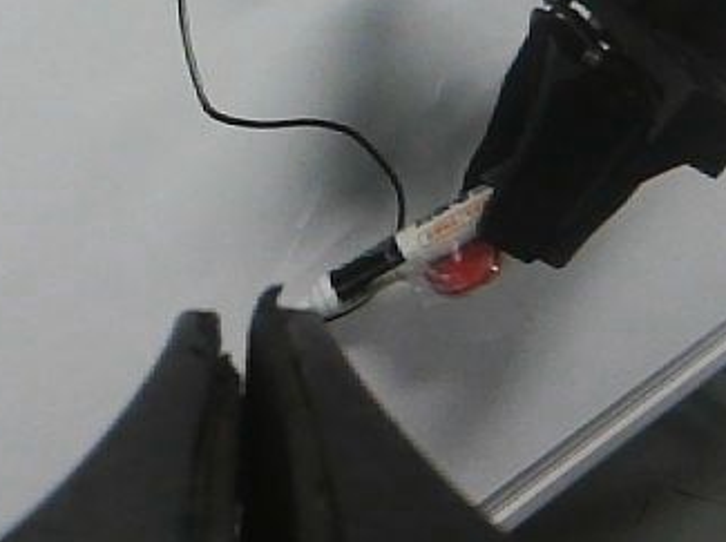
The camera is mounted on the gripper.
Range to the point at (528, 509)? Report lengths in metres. Approx. 0.474 metres.
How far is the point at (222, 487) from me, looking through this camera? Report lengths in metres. Approx. 0.094 metres.
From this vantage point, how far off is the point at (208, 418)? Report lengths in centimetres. Approx. 10.3 centimetres.
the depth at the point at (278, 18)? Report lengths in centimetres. Approx. 39.1 centimetres.
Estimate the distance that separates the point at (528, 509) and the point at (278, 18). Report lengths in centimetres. Approx. 22.7 centimetres.
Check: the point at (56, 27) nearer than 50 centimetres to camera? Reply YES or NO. YES.
